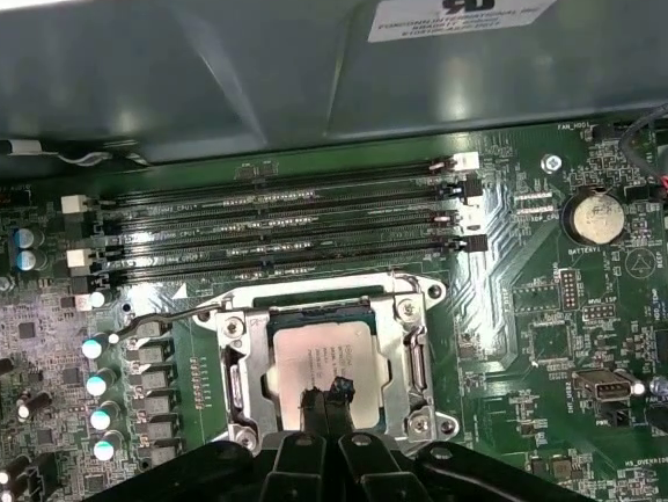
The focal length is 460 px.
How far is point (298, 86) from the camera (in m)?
0.111
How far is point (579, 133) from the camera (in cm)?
18.6
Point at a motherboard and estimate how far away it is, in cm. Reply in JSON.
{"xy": [527, 228], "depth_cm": 18.7}
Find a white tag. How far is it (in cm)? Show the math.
Position in the image: (509, 6)
Edges: (373, 22), (555, 1)
Size in pixels = √((555 - 373)² + (22 - 1)²) = 183 px
Physical size ≈ 3.0 cm
Distance = focal length · physical size / size in pixels = 460 · 3.0 / 183 = 7.5 cm
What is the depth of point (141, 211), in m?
0.188
